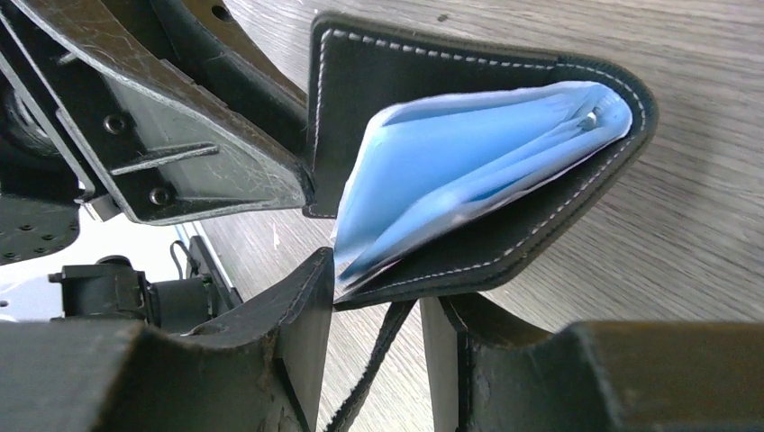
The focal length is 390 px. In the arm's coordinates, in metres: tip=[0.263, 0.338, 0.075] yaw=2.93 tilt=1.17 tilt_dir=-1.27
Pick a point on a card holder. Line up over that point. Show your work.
Card holder: at (383, 65)
Where the gripper would land: (472, 256)
Error right in the picture ~ 0.049 m (measured in the arm's xy plane; from this camera angle, the point appears left of the landing spot)
Error up in the picture ~ 0.049 m
Picture right, in the arm's axes = (cos(yaw), sin(yaw)) = (cos(2.93), sin(2.93)) = (-0.978, 0.210)
Picture up, in the arm's axes = (-sin(yaw), cos(yaw)) = (-0.210, -0.978)
Move = error right * picture right + error up * picture up = 0.049 * (-0.978, 0.210) + 0.049 * (-0.210, -0.978) = (-0.058, -0.038) m
Goal = tip + move = (0.263, 0.338) + (-0.058, -0.038) = (0.205, 0.300) m
Length of the move = sqrt((-0.058)**2 + (-0.038)**2) = 0.069 m
Lined up before moving (within 0.02 m)? 0.069 >= 0.02, so no
